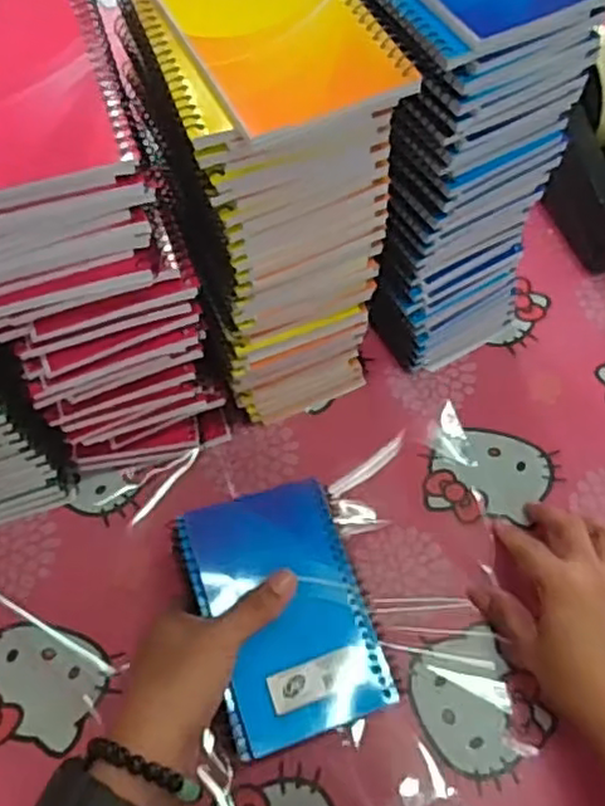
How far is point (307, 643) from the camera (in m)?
0.40
